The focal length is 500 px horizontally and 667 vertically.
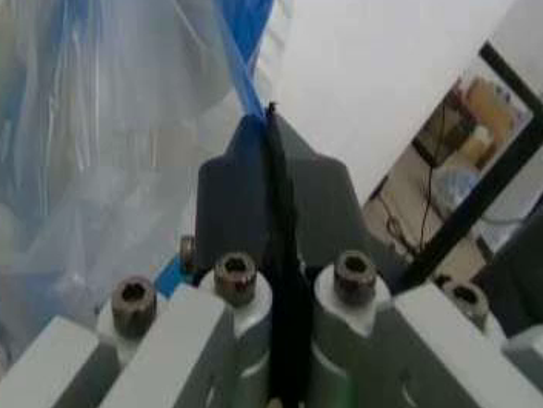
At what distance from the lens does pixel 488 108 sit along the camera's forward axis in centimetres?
333.8

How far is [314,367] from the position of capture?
3.69 inches

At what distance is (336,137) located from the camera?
57.8cm

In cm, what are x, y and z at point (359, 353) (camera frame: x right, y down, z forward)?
(1.4, 1.8, 8.6)

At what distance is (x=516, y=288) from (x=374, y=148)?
0.827 ft

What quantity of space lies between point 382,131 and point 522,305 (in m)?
0.26

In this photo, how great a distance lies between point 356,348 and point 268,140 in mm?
53

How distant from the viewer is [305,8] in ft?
1.45

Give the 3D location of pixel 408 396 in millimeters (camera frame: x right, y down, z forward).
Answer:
(20, 21, 78)

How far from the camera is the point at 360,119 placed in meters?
0.58

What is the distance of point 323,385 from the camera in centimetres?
9.3

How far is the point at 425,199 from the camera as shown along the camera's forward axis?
2254 mm

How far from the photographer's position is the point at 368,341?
0.09 meters

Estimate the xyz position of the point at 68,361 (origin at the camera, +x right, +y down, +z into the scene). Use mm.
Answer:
(-30, 17, 72)

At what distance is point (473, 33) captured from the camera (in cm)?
59.8
